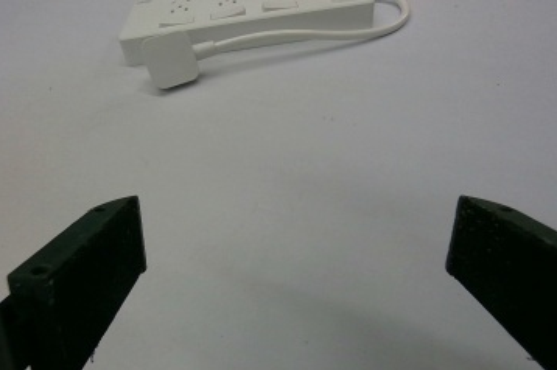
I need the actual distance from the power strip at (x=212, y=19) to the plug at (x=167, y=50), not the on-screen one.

Roughly 6.1 cm.

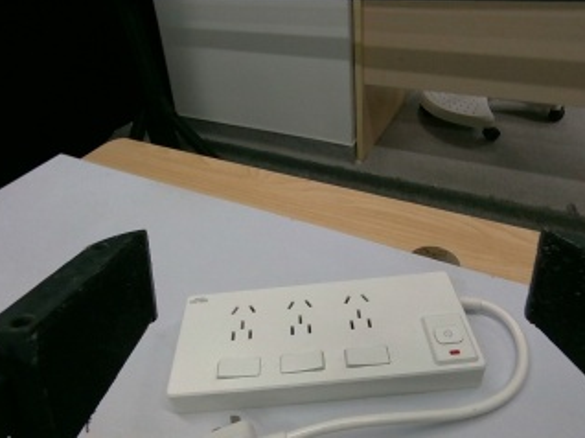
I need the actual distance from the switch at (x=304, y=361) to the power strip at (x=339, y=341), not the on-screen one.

Roughly 2.9 cm.

